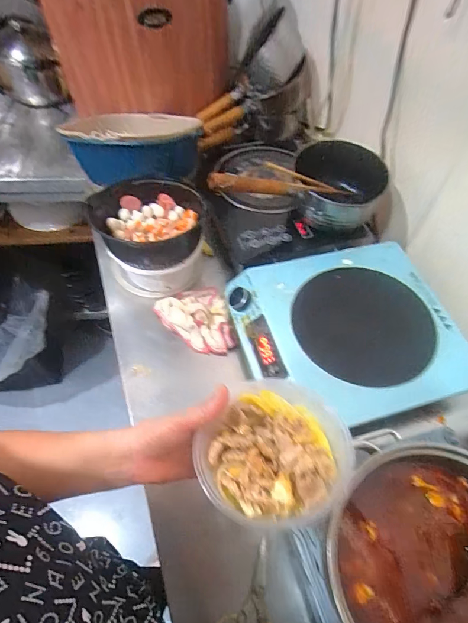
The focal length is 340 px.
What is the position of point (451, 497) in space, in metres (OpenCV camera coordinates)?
(0.248, 0.216, 0.329)

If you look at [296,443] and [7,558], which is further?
[296,443]

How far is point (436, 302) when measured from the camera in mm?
595

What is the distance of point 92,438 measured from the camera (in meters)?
0.311

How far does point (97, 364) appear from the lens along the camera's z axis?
1403 millimetres

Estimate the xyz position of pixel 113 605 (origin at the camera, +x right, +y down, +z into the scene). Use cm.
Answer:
(-9.9, 24.5, 23.7)

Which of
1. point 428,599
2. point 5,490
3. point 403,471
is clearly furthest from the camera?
point 403,471

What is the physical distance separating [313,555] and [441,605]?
5.38 inches

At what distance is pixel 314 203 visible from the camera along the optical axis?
68.1 centimetres

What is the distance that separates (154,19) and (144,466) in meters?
0.848

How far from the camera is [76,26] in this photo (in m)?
0.872

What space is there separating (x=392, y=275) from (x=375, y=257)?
48 millimetres

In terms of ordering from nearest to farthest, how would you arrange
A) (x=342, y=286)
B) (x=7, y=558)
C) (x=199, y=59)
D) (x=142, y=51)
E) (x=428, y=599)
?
(x=7, y=558), (x=428, y=599), (x=342, y=286), (x=142, y=51), (x=199, y=59)

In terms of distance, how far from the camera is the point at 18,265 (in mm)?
1265

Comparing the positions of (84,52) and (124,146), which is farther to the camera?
(84,52)

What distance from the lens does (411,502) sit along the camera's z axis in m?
0.328

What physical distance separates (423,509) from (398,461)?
0.057 metres

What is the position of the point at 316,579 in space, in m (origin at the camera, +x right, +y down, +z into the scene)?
(0.097, 0.316, 0.328)

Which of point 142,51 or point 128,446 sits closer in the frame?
point 128,446

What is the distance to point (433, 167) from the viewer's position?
2.226 feet

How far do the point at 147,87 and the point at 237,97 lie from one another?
0.776 ft

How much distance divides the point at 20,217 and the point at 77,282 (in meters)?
0.251

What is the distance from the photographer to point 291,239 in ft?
2.314
